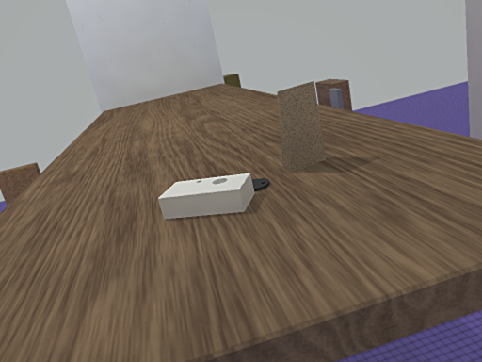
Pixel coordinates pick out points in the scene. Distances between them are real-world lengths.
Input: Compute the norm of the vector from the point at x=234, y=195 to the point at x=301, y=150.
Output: 11.2 cm
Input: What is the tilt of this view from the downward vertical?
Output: 72°
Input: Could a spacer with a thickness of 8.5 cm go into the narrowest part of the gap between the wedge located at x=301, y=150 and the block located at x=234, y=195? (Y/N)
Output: N
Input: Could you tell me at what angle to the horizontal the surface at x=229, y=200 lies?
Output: 90°
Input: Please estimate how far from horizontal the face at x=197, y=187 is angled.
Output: 1°
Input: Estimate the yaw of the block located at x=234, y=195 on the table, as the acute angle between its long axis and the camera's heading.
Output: 71°
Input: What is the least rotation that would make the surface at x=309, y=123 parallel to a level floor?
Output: 90°
